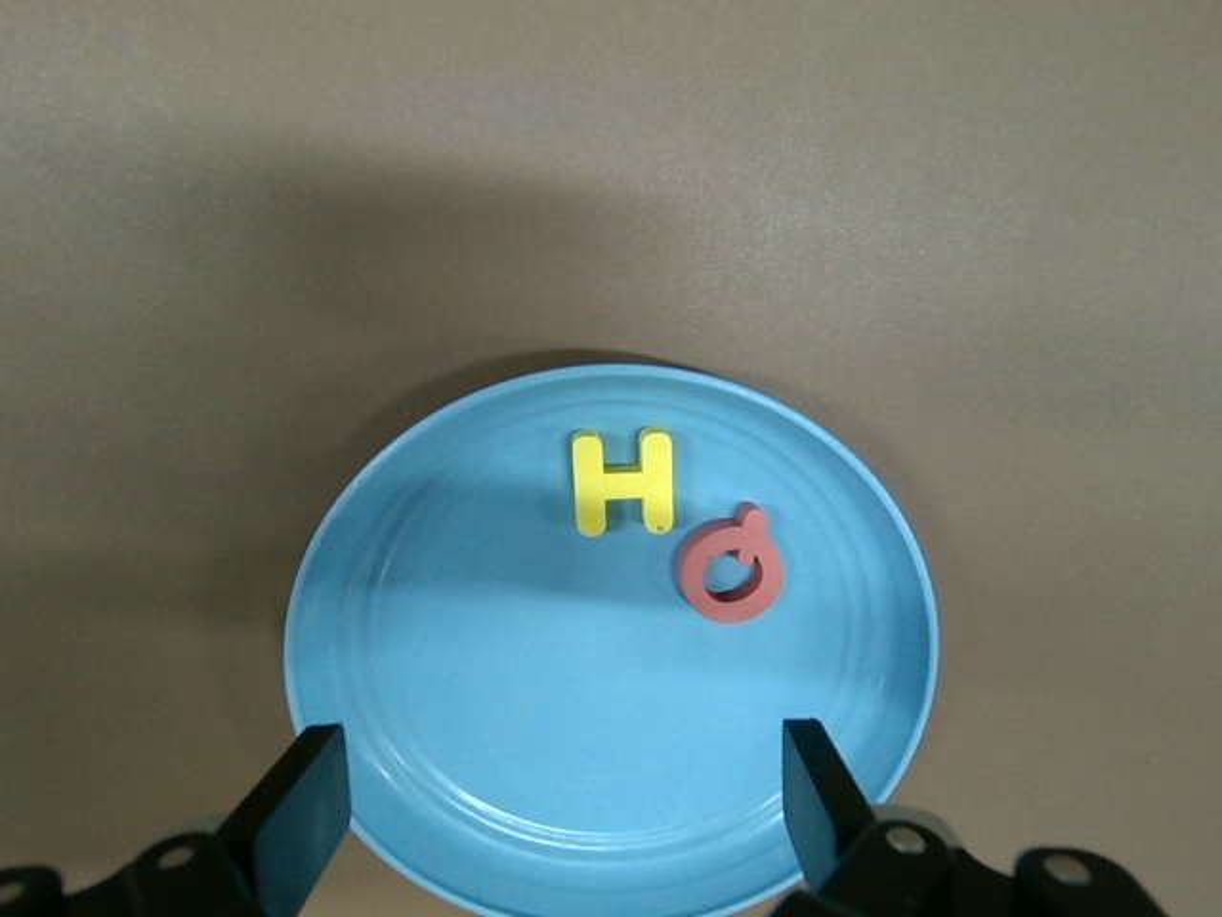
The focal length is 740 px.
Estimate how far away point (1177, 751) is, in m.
0.27
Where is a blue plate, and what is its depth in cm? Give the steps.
Position in the image: (476, 631)
Opposite edges: (285, 640), (938, 640)
Size in pixels = 938 - 285 = 653 px
Actual size: about 19.4 cm
Depth = focal length * actual size / size in pixels = 740 * 19.4 / 653 = 22.0 cm
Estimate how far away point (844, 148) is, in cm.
20.5
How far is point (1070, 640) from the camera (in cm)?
25.3
